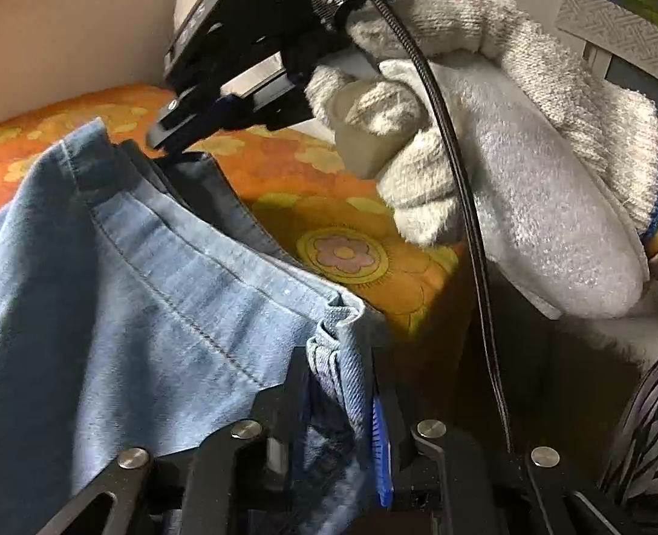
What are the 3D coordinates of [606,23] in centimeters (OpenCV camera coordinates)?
(82.5, -72.6, 68.4)

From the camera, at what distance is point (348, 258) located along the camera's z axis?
0.845 ft

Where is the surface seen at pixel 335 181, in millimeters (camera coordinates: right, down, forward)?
(6, -81, 345)

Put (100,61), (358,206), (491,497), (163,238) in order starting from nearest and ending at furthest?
(491,497)
(163,238)
(358,206)
(100,61)

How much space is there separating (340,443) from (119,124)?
1.451 ft

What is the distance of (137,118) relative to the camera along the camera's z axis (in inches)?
15.72

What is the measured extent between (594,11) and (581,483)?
4.146 feet

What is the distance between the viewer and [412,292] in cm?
24.3

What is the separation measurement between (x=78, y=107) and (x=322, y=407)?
22.17 inches

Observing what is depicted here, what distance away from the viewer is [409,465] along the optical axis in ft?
0.224

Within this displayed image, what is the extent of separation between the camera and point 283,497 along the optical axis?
0.064 meters

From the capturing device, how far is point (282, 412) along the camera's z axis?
83mm

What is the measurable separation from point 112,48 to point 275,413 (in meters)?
0.624

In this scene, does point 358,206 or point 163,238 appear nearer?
point 163,238

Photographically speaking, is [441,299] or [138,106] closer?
[441,299]

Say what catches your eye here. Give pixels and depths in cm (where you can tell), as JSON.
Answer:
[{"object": "orange flowered bed", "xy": [346, 247], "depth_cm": 26.7}, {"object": "blue denim pants", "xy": [63, 319]}]

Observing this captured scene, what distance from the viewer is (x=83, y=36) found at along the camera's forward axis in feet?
1.284

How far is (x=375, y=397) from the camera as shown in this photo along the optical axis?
0.300 feet
